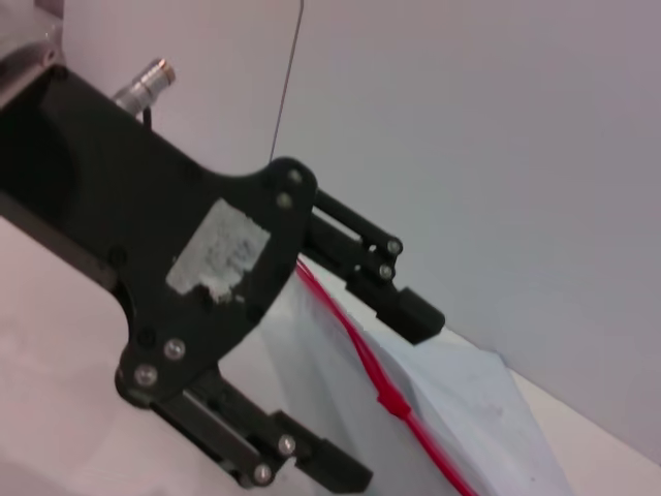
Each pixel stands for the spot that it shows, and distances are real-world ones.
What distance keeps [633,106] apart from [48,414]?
1.224ft

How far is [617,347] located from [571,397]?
5.2cm

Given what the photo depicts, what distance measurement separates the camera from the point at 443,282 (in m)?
0.500

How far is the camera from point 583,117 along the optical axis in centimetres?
40.5

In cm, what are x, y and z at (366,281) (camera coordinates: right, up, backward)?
(1.0, -1.2, -22.5)

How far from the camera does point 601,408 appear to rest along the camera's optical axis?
433mm

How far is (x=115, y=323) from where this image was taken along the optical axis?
395mm

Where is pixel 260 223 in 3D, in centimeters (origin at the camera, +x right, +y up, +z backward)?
(-2.3, 0.8, -18.6)

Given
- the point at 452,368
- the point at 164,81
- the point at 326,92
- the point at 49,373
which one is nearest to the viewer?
the point at 164,81

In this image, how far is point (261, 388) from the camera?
0.375m

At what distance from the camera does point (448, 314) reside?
503 mm

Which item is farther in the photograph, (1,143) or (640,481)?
(640,481)

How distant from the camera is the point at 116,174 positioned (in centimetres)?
17.2

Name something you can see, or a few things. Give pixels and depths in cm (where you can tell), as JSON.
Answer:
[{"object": "zipper", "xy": [387, 397]}, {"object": "pale bag", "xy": [465, 414], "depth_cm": 40.5}]

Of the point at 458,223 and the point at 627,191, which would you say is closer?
the point at 627,191

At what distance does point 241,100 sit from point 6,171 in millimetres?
473

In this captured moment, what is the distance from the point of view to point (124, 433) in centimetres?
32.0

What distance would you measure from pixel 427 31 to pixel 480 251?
169 millimetres
